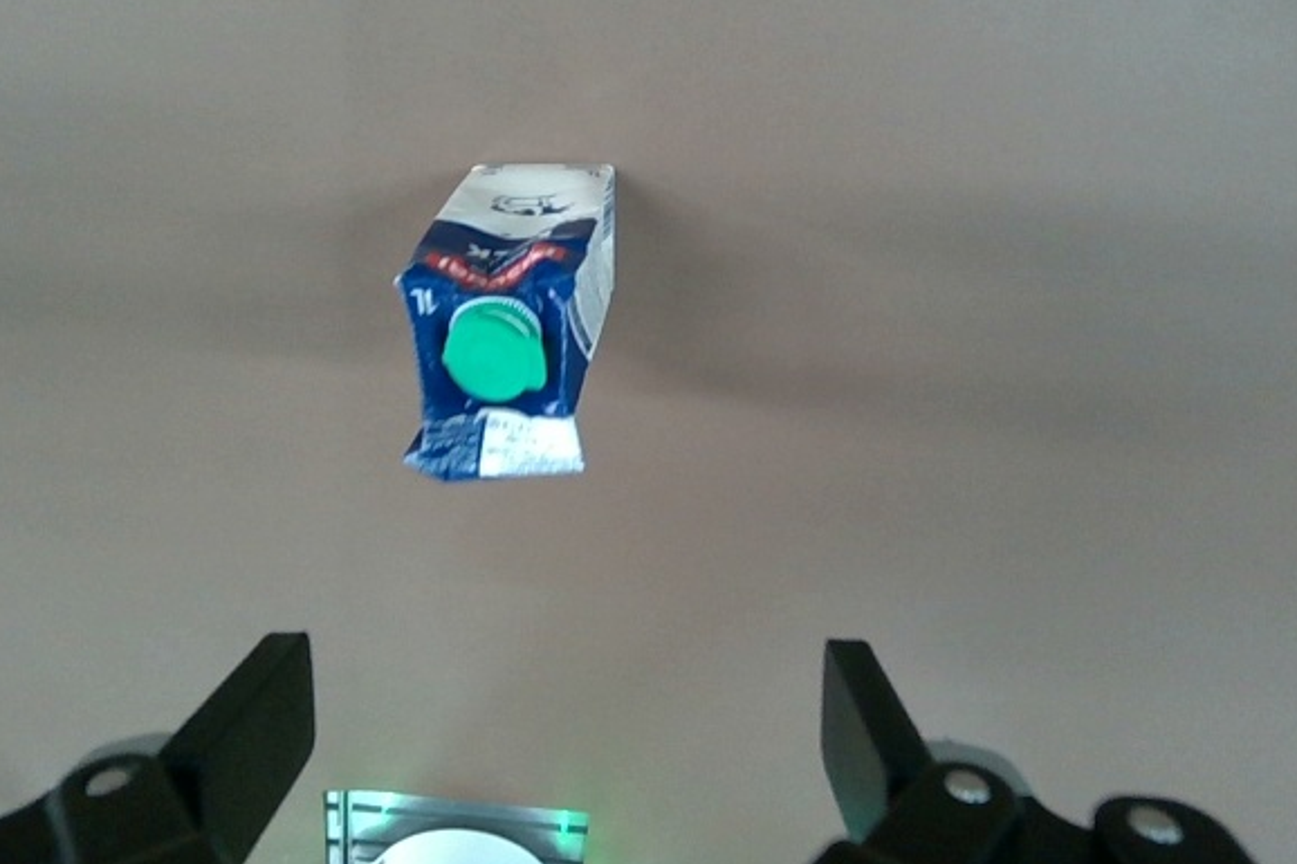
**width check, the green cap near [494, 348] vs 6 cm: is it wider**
No

